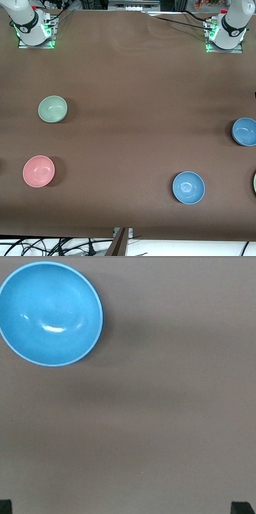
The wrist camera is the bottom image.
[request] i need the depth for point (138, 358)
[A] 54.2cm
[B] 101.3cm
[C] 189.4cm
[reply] A
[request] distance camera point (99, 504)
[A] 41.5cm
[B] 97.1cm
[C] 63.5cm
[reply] C
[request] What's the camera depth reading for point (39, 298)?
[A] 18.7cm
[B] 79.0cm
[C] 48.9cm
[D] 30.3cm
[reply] C
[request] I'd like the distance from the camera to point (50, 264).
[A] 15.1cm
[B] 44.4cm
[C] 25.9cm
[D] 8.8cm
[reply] B
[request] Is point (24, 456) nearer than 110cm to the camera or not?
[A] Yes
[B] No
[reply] A
